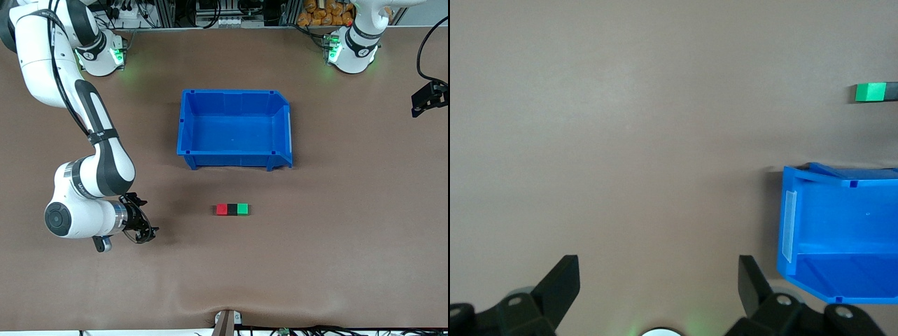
The green cube at 870,92 sits 539 millimeters from the camera.
The distance between the lens and the blue bin at 789,224 is 569 millimeters.
The vector from the blue bin at 789,224 to the green cube at 870,92 has a length of 311 millimeters.
The depth of the spot at 820,54 is 552 millimeters.
The spot at 603,85 lies at a distance from the spot at 475,40 of about 283 millimeters.
Measured in 3D, the distance from the spot at 629,166 to the spot at 820,54 is 467 millimeters.
Relative to the camera, the spot at 853,101 sits at a depth of 569 millimeters.
From the lens, the spot at 583,30 is about 559 millimeters away.
